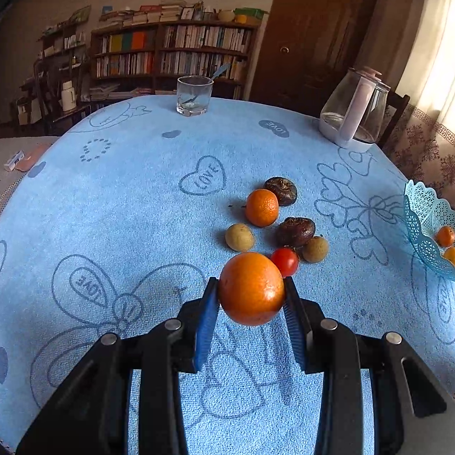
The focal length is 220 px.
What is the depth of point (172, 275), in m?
0.18
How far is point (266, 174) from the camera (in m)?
0.30
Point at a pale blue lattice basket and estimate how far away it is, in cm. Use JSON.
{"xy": [428, 212], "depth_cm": 32.8}
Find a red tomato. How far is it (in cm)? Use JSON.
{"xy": [283, 257], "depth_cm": 19.2}
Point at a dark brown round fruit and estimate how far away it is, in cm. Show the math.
Pixel: (283, 188)
Edge pixels: (272, 177), (293, 203)
Span in the image = √((293 - 272)² + (203 - 177)²) = 33 px
Real span ≈ 4.1 cm
Depth = focal length × real span / span in the image = 220 × 4.1 / 33 = 27.3 cm
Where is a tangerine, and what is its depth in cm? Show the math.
Pixel: (251, 286)
Edge pixels: (225, 264), (275, 314)
Span in the image = √((275 - 225)² + (314 - 264)²) = 71 px
Real span ≈ 3.6 cm
Depth = focal length × real span / span in the image = 220 × 3.6 / 71 = 11.2 cm
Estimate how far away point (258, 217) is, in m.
0.22
